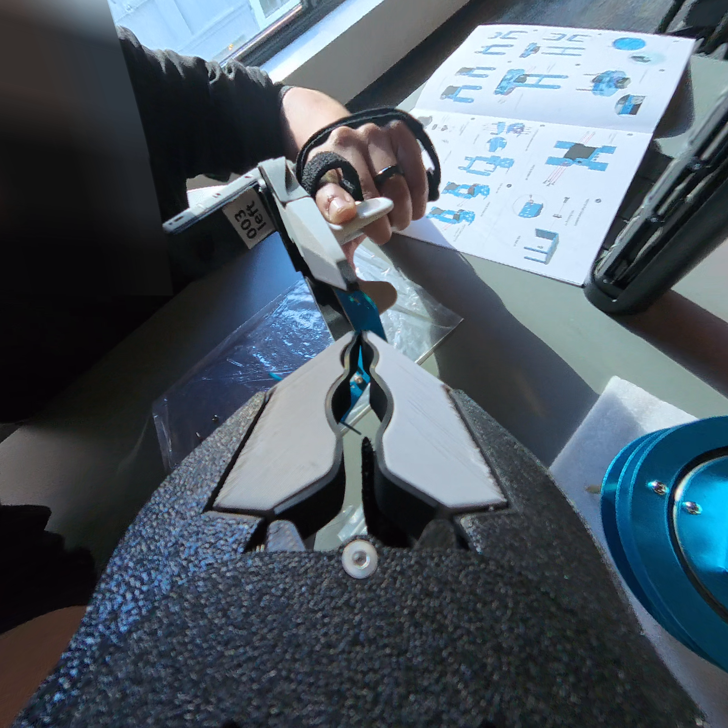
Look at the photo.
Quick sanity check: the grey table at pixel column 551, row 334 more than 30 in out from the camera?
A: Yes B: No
B: No
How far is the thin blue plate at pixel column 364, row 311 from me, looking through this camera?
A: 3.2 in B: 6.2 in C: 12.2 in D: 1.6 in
B: 6.2 in
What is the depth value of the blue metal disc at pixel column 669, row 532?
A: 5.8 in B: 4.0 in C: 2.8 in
A: 5.8 in
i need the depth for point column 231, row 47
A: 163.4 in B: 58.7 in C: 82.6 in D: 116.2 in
B: 58.7 in
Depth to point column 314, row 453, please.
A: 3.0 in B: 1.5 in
A: 3.0 in
